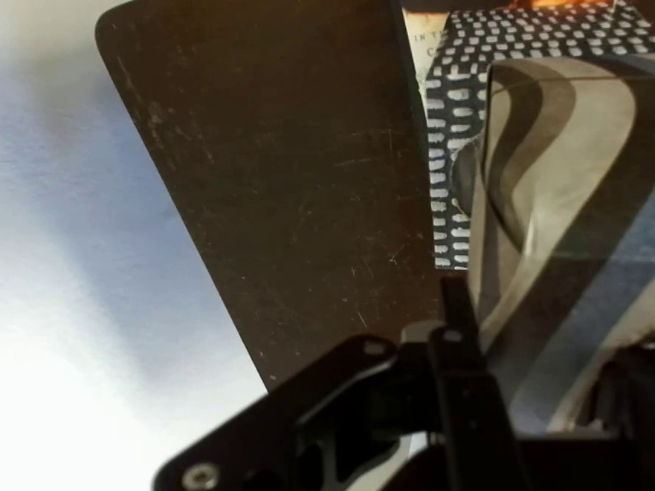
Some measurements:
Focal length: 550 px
- Which is nearer to the camera, would you say: the point at (582, 177) or the patterned tissue box seen at (462, 76)?
= point at (582, 177)
- Depth to the point at (489, 209), please. (Unit: cm) Leave out the unit.
= 12.9
- How far is the point at (319, 251) from where the picture was taken in cm? Leave out the unit.
= 55.4
- Could you estimate how far the point at (462, 357) is from the camera in cm? Leave out the unit.
= 11.6
